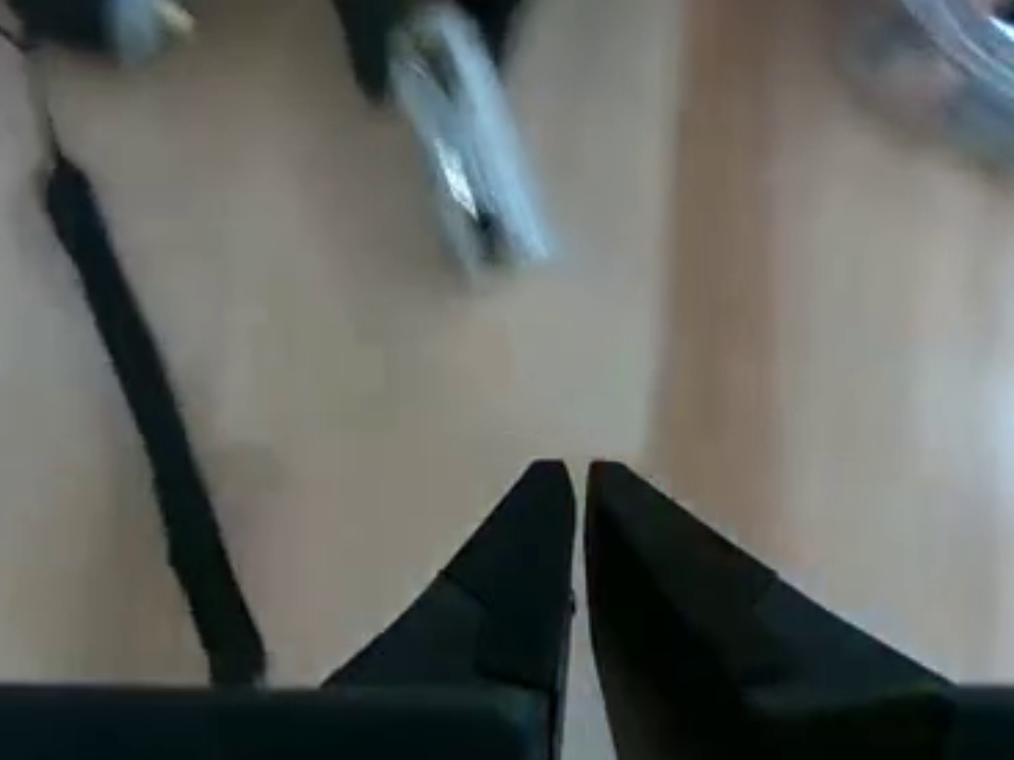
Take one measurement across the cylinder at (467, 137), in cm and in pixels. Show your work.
Physical size ≈ 2.0 cm
Edges: (424, 153), (515, 121)
Apparent size = √((515 - 424)² + (153 - 121)²) = 96 px
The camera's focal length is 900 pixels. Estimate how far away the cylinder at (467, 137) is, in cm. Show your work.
Depth = focal length · physical size / apparent size = 900 · 2.0 / 96 = 18.8 cm
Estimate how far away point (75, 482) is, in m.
0.17
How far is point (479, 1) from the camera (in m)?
0.19
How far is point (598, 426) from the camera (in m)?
0.20
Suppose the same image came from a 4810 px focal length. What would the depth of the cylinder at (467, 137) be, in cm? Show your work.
Depth = focal length · physical size / apparent size = 4810 · 2.0 / 96 = 100.2 cm
